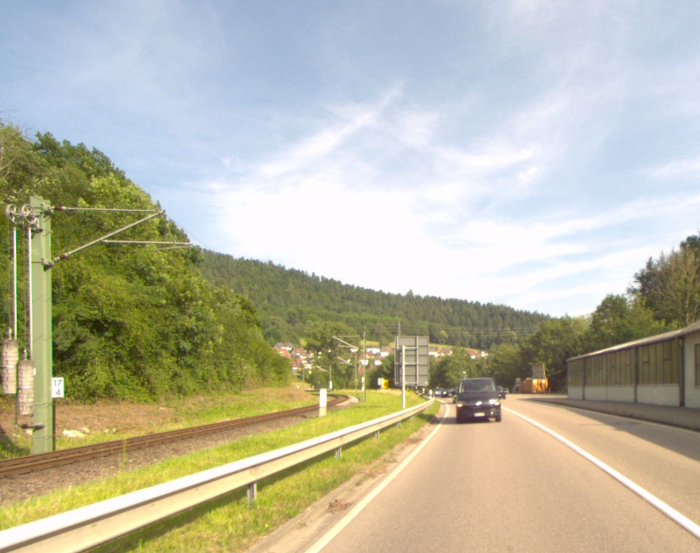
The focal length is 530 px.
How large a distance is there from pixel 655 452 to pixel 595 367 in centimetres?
3037

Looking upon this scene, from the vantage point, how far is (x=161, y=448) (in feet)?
54.8

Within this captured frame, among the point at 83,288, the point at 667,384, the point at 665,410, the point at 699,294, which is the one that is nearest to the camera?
the point at 665,410

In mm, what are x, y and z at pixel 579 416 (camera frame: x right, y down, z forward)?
(10551, 6193, 22204)

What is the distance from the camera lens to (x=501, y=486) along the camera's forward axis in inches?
317

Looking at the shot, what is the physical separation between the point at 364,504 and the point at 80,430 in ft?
71.5

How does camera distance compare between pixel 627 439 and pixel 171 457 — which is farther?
pixel 171 457

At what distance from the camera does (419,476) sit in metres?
9.49

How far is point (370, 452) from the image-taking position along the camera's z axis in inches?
482

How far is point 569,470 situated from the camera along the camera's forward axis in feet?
29.4

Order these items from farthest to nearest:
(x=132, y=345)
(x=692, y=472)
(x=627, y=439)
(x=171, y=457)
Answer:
1. (x=132, y=345)
2. (x=171, y=457)
3. (x=627, y=439)
4. (x=692, y=472)

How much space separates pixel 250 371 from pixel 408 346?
91.0ft

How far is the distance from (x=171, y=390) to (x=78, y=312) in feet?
39.8

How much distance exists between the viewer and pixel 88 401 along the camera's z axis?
30656 millimetres

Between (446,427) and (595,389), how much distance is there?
74.8 ft

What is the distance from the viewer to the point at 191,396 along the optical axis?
42.2 m

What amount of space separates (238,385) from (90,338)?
25.6 m

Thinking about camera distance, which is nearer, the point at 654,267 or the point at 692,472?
the point at 692,472

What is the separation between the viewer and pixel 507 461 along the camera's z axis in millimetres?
10720

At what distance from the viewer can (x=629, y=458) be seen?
9.77 m

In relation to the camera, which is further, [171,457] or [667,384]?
[667,384]

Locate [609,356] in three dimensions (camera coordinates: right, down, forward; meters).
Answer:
(18.65, 5.35, 34.92)

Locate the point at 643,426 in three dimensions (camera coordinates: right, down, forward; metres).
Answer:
(10.11, 4.93, 16.03)
